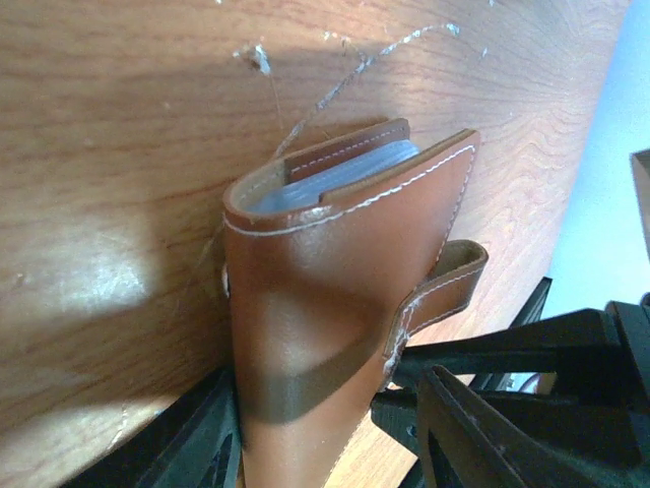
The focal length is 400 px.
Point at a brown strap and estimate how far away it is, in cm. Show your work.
Pixel: (443, 295)
Edges: (385, 370), (479, 245)
Apparent span = sqrt((479 - 385)^2 + (370 - 245)^2) = 156 px
Real span ≈ 5.1 cm
Depth = focal length * real span / apparent span = 400 * 5.1 / 156 = 13.1 cm
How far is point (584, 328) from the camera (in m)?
0.13
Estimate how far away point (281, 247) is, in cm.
6.6
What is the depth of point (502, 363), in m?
0.14
